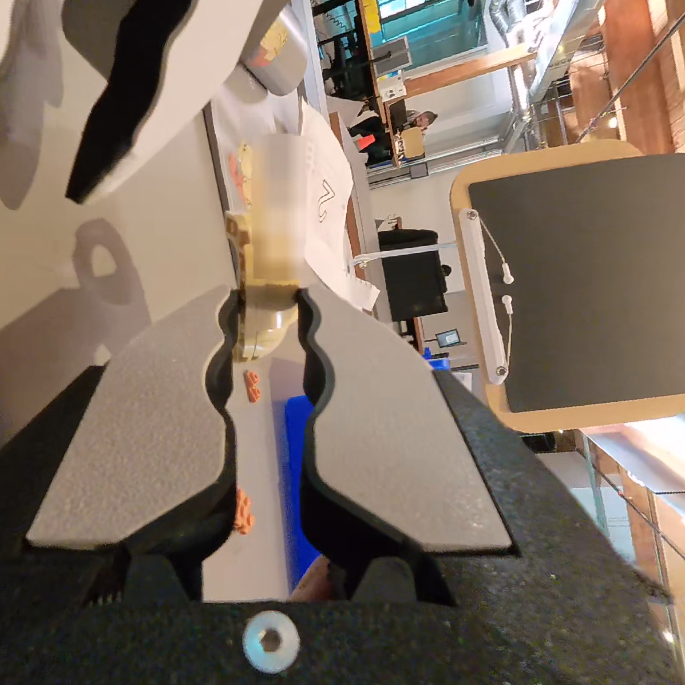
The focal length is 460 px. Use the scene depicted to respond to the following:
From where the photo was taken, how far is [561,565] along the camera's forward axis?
2.69 inches

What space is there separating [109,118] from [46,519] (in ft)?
0.30

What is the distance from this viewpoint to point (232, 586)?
20.1cm

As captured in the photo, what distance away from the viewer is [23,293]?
11.0 centimetres

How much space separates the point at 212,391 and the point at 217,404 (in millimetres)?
10

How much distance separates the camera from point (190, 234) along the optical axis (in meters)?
0.21

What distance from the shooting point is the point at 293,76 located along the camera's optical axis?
0.34 meters

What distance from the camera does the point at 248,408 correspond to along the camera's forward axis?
0.801 ft

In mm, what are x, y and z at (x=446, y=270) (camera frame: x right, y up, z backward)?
(930, 707, -4660)

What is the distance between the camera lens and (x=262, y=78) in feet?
1.04

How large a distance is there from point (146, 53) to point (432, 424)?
4.01 inches

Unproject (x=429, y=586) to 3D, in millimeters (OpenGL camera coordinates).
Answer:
(11, -33, -67)

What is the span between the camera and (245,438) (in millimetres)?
235

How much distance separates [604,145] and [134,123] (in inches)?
26.06

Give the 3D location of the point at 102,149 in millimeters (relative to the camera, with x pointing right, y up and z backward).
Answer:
(-59, 47, -102)

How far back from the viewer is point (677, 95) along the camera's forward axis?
4.89 meters
